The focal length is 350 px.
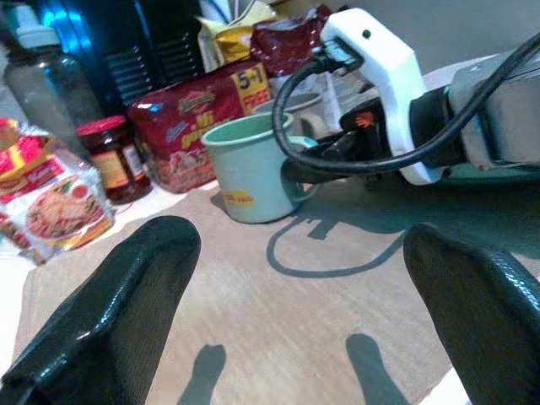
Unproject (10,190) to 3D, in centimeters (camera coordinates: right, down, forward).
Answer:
(-25.4, -1.2, 33.1)

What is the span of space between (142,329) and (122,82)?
1.881 feet

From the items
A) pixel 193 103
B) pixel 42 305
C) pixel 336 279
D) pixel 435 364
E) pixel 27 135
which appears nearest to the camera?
pixel 435 364

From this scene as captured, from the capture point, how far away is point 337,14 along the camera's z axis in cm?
19.5

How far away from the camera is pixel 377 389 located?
0.502 ft

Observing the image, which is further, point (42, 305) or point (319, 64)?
point (42, 305)

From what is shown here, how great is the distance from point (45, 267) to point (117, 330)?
349mm

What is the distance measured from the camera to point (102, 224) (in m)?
0.38

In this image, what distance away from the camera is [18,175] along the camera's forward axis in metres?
0.33

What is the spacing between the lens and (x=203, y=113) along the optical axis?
427 millimetres

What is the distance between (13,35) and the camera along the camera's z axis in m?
0.40

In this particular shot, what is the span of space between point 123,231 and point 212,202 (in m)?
0.10

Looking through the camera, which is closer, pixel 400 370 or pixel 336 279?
pixel 400 370

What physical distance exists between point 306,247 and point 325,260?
0.077 ft

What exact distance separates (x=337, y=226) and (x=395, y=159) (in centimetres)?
12.6

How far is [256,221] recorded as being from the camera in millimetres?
313

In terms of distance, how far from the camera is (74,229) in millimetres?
362

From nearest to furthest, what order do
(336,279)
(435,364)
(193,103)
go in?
(435,364) < (336,279) < (193,103)

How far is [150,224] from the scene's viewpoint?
88mm

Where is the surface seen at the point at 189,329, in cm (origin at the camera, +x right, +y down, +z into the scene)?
(-5.2, 8.0, 21.5)

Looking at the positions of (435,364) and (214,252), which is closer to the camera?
(435,364)

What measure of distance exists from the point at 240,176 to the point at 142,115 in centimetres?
18.9

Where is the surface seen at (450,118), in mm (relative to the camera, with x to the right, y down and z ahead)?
(95, -45, 182)
